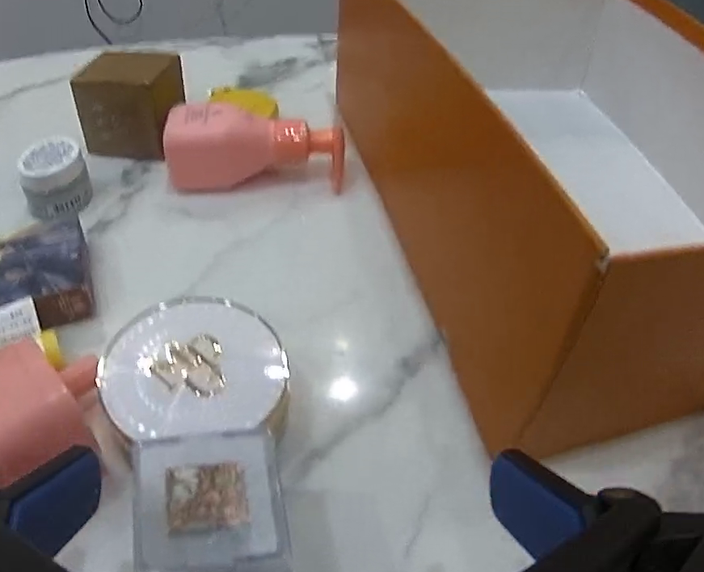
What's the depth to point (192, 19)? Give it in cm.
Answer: 131.5
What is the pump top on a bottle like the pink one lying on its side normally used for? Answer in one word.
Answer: Dispensing
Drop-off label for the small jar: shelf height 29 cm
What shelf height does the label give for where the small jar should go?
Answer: The label gives a shelf height of 29 cm.
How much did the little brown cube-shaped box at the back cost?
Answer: I can't tell its price from the photo.
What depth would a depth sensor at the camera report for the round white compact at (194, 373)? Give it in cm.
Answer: 22.4
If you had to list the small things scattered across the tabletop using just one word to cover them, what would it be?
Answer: Cosmetics
